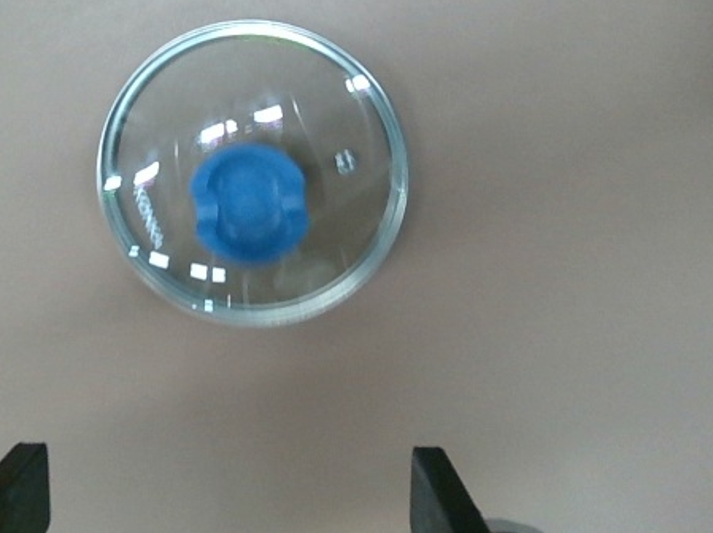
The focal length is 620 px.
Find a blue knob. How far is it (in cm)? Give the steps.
Position in the image: (246, 202)
Opposite edges: (241, 143), (258, 265)
Span in pixels = sqrt((258 - 241)**2 + (265 - 143)**2) = 123 px
Actual span ~ 6.1 cm
Distance = focal length * actual span / span in pixels = 620 * 6.1 / 123 = 30.7 cm
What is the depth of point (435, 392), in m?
0.388
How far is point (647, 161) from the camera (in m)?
0.341
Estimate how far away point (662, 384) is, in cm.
38.3
